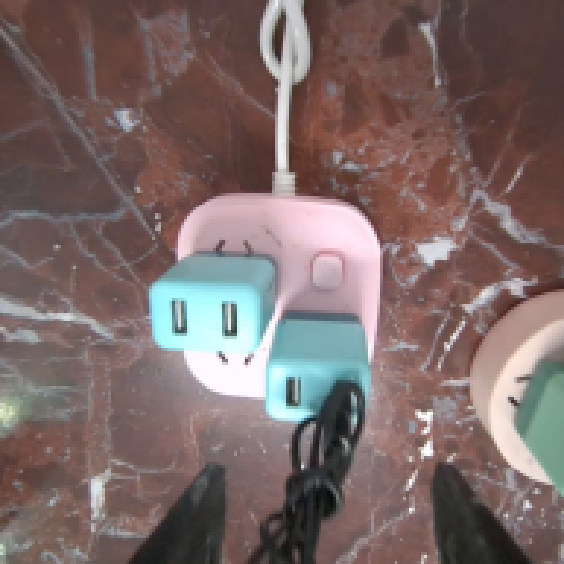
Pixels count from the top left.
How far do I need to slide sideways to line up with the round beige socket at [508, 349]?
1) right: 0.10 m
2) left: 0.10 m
1) right: 0.10 m
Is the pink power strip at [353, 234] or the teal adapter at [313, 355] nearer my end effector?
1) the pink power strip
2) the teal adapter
2) the teal adapter
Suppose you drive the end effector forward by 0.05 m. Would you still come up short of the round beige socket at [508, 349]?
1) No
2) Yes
2) Yes
